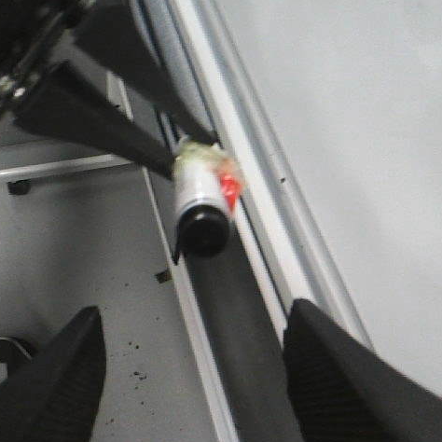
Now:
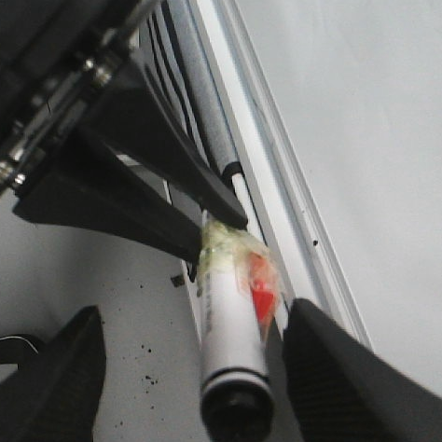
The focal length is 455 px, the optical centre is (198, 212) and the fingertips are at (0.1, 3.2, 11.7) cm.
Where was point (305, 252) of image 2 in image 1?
[274, 190]
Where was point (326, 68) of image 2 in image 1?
[283, 11]
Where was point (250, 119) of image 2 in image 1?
[214, 65]
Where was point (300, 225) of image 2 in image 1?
[269, 167]
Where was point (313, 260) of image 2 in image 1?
[282, 196]
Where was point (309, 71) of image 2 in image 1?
[268, 16]
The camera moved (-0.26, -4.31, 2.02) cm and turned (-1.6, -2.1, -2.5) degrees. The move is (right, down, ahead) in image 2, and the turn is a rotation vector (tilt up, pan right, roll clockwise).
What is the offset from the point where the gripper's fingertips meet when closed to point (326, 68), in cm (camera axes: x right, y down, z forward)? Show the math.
Match in image 1: (283, 11)
Lens distortion: small
Without the rotation = (283, 11) rotated by (1.6, 2.1, 2.5) degrees = (311, -2)
Parallax in y = -2 - 68 = -70 px
Pixels from centre = -2 - 212 = -214 px
Depth = (focal length * move down - pixels from centre * move ahead) / parallax = (455 * (-4.31) - (-214) * 2.02) / (-70) = (-1961.05 - (-432.28)) / (-70) = -1528.77 / (-70) = 21.8 cm
Right of the camera = (x - centre x) * depth / focal length = (326 - 198) * 21.8 / 455 = 6.1 cm
Down from the camera = (y - centre y) * depth / focal length = (68 - 212) * 21.8 / 455 = -6.9 cm
Offset = (right, down, depth) - fingertips = (6.1, -6.9, 21.8) - (0.1, 3.2, 11.7) = (6.0, -10.1, 10.1) cm
Is that point where the fingertips would close? no
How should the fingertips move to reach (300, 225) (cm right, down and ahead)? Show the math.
Match in image 1: (269, 167)
Lens distortion: small
Without the rotation = (269, 167) rotated by (1.6, 2.1, 2.5) degrees = (289, 157)
Parallax in y = 157 - 225 = -68 px
Pixels from centre = 157 - 212 = -55 px
Depth = (focal length * move down - pixels from centre * move ahead) / parallax = (455 * (-4.31) - (-55) * 2.02) / (-68) = (-1961.05 - (-111.1)) / (-68) = -1849.95 / (-68) = 27.2 cm
Right of the camera = (x - centre x) * depth / focal length = (300 - 198) * 27.2 / 455 = 6.1 cm
Down from the camera = (y - centre y) * depth / focal length = (225 - 212) * 27.2 / 455 = 0.8 cm
Offset = (right, down, depth) - fingertips = (6.1, 0.8, 27.2) - (0.1, 3.2, 11.7) = (6.0, -2.4, 15.5) cm
Is that point where the fingertips would close? no
